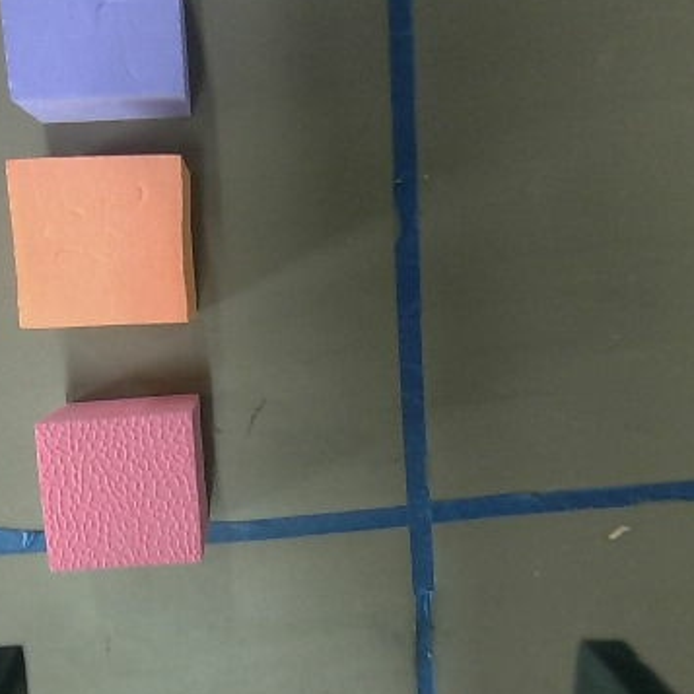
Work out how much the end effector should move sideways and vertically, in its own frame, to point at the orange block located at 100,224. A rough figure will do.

left 2 inches, up 3 inches

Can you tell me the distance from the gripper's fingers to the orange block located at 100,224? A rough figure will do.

8 inches

